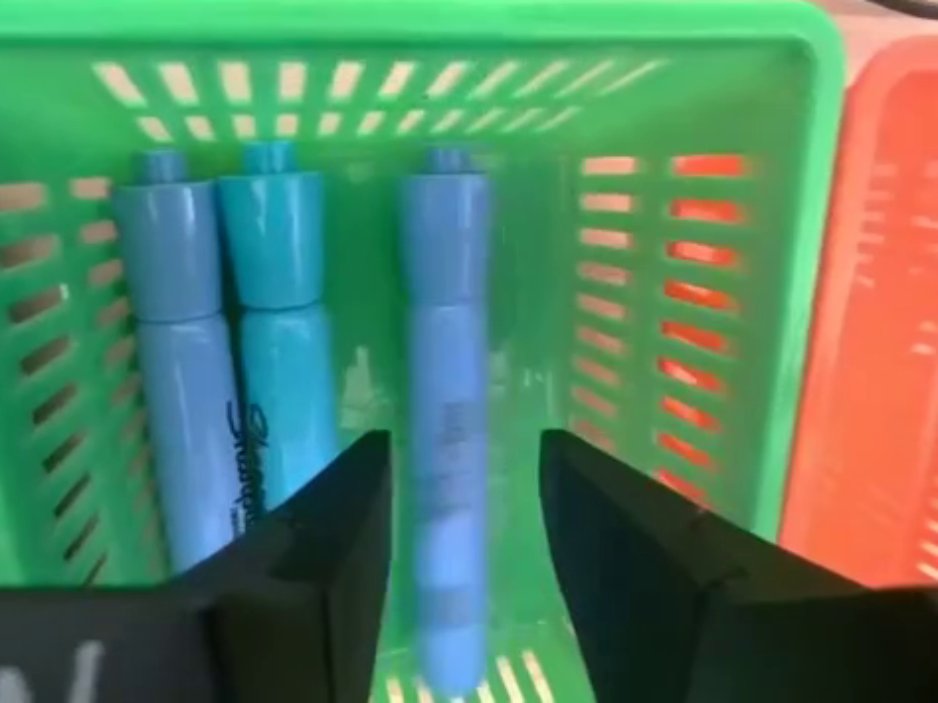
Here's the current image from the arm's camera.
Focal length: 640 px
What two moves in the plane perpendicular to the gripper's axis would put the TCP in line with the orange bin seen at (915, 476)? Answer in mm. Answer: It's 133 mm right and 40 mm down in the gripper's frame.
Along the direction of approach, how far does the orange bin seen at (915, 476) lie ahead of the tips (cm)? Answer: Estimated 6.2 cm.
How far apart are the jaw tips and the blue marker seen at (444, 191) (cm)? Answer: Roughly 4.7 cm.
